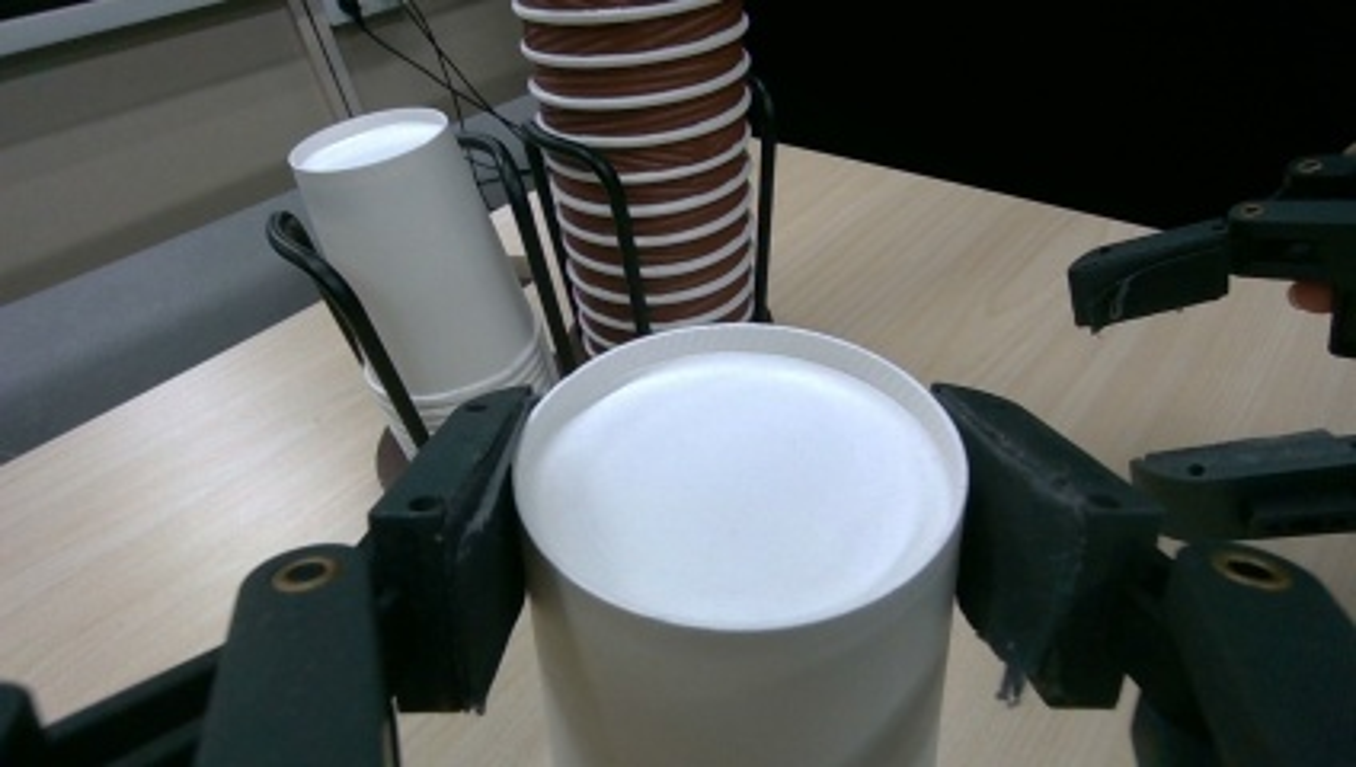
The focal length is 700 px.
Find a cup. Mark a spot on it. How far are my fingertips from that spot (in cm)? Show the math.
Where the fingertips would meet: at (740, 423), depth: about 11.2 cm
Cup: at (740, 474), depth: about 8.8 cm
Ahead = object depth - fingertip depth = 8.8 - 11.2 = -2.4 cm
Right of the fingertips: about -0.2 cm
Down from the fingertips: about 0.5 cm
Distance = sqrt(ahead^2 + right^2 + down^2) = sqrt((-2.4)^2 + (-0.2)^2 + 0.5^2) = 2.5 cm
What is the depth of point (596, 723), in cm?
8.3
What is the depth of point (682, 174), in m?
0.26
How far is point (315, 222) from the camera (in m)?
0.23
